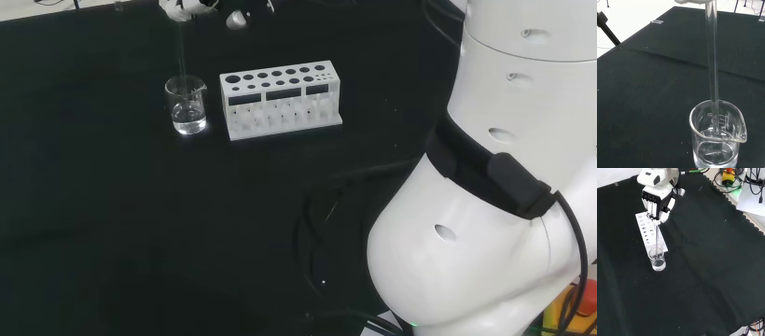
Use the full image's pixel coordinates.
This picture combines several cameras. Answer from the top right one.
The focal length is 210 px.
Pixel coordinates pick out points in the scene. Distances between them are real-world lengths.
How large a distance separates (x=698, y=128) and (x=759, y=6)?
8.478 ft

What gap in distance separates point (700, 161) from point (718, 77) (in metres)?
0.23

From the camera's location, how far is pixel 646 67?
0.54 meters

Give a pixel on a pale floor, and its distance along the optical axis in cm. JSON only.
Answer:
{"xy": [629, 21], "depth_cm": 252.9}

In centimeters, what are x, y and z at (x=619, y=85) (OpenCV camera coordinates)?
(-14.2, 0.3, 49.1)

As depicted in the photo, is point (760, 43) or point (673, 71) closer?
point (673, 71)

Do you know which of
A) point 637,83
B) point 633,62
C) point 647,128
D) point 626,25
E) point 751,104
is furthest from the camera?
point 626,25

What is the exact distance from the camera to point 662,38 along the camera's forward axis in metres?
0.65

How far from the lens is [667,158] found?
1.111ft

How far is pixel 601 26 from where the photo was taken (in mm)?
628

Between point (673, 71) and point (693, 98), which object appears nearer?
point (693, 98)

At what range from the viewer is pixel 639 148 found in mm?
357

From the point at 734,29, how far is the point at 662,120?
39.3 centimetres

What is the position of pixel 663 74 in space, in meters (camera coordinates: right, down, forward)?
(-0.042, -0.022, 0.509)

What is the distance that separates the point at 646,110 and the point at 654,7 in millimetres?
2609

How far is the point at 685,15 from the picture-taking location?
2.520 feet

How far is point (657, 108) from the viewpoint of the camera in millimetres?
425

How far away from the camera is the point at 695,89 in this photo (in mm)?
460
